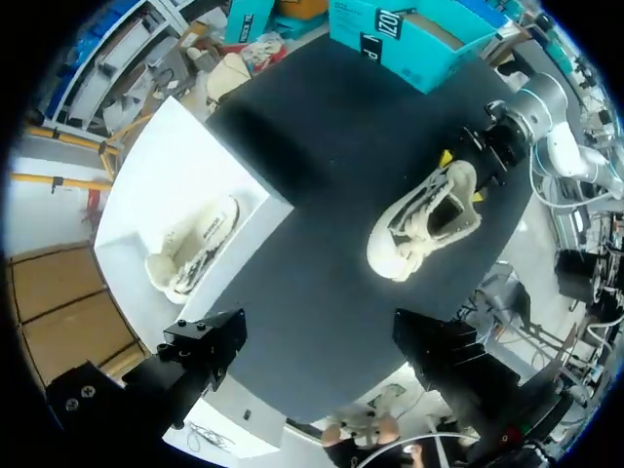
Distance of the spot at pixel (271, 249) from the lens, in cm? 38.4 cm
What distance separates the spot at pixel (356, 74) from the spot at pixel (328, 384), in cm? 71.9 cm
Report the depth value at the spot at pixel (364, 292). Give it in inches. 14.0 in
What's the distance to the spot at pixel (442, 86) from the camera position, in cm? 37.0 cm
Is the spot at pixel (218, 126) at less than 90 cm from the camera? yep
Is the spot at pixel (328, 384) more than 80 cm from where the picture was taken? nope
